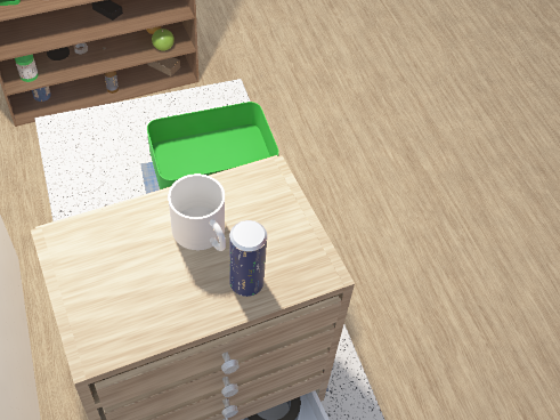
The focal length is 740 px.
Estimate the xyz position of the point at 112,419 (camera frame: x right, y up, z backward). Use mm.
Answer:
(-261, -326, -1144)

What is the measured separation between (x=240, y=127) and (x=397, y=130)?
1058 millimetres

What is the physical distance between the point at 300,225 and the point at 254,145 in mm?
748

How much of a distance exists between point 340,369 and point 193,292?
558 mm

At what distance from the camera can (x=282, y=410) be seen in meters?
1.49

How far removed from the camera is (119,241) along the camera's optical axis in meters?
1.18

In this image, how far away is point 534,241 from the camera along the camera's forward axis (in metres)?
2.58

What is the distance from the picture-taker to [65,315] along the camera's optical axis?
3.581 feet

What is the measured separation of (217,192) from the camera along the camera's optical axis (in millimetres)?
1168

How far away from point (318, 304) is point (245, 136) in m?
0.88

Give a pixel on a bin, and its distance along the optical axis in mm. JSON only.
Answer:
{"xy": [209, 142], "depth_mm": 1929}

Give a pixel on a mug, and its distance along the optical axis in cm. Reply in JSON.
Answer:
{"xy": [197, 203], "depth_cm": 121.4}

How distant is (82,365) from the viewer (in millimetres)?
1047

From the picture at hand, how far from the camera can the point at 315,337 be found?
4.015ft

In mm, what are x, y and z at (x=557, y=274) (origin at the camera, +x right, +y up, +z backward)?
(932, -217, -2504)

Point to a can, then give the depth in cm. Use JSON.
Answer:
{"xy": [248, 257], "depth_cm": 103.6}

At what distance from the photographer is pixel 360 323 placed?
2.35 m
